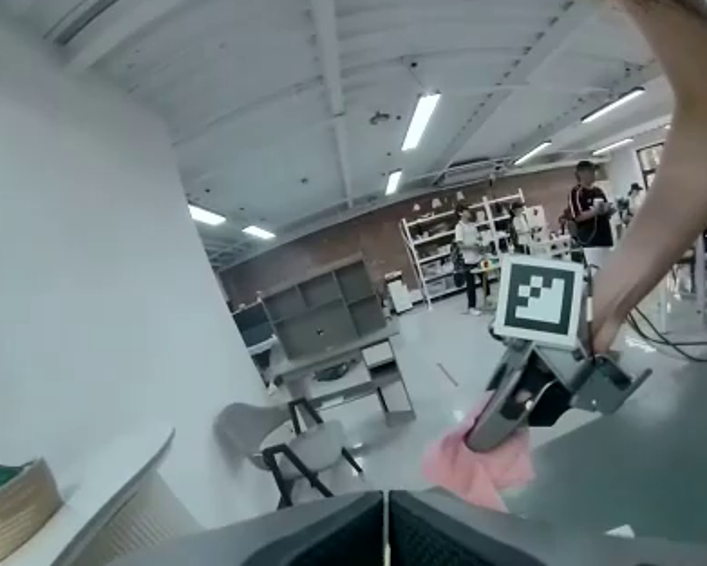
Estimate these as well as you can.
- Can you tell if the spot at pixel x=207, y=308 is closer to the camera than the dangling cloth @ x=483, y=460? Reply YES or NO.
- NO
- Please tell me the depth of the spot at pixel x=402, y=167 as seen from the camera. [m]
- 4.86 metres
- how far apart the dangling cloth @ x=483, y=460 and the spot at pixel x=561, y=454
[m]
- 1.02 metres
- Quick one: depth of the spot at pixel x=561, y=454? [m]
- 0.76 metres
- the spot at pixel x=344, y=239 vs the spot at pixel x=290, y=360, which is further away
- The spot at pixel x=344, y=239
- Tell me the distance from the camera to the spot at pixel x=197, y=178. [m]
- 2.98 metres
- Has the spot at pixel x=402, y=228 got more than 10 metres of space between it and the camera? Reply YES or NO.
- NO
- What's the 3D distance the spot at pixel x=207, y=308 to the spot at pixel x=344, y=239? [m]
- 3.68 metres
